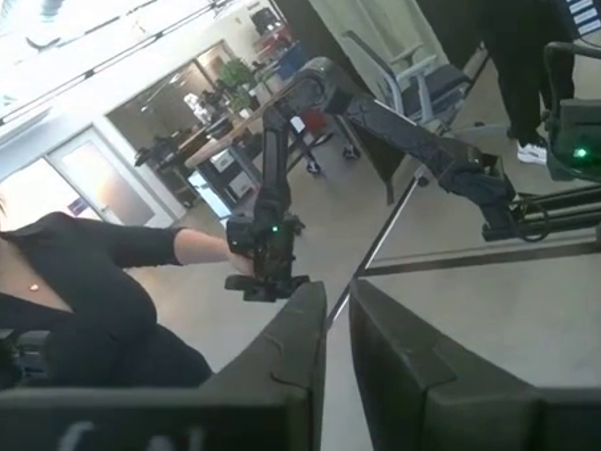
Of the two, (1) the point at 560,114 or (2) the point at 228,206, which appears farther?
(2) the point at 228,206

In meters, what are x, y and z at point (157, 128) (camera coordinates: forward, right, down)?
(5.150, -1.722, -1.171)

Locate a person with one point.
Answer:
(39, 295)

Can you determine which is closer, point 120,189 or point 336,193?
point 336,193

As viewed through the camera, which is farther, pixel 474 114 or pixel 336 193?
pixel 336 193

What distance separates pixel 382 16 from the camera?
3.497 m

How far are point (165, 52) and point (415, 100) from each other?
3.585 m

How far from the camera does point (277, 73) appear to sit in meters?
3.991

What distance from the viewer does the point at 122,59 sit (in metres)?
5.042

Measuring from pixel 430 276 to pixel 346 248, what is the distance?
918 millimetres

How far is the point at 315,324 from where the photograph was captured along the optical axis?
0.077 metres

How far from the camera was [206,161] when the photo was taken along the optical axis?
170.59 inches

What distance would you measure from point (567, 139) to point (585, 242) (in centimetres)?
166.7

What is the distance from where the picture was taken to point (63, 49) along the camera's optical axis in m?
4.863

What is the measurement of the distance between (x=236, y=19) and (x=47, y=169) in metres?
2.850

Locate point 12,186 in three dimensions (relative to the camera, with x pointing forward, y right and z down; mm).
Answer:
(4820, -3254, -442)

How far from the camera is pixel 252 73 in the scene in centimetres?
432.3

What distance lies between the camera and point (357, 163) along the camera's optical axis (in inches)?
173.97
